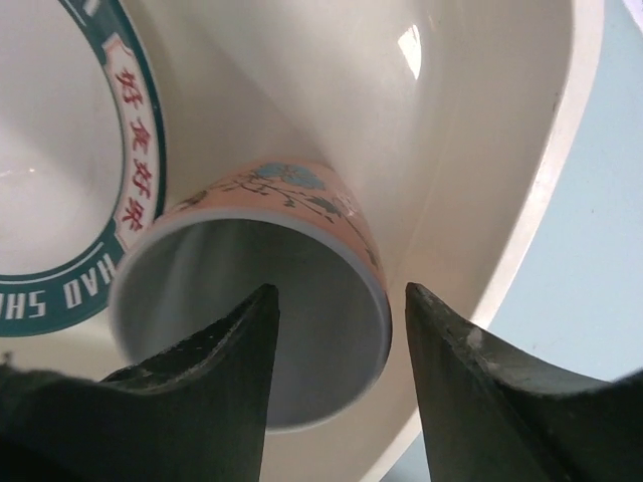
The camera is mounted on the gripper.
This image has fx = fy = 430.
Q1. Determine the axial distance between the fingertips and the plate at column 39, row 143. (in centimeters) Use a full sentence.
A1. Counting only the direction the gripper points, the plate at column 39, row 143 is ahead of the jaw tips by 7.5 cm.

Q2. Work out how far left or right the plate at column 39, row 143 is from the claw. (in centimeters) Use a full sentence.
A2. The lateral move that lines the hand up with the plate at column 39, row 143 is 13.7 cm left.

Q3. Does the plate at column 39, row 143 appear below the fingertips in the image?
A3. No.

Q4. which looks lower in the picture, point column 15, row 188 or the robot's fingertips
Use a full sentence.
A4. The robot's fingertips are lower in the picture.

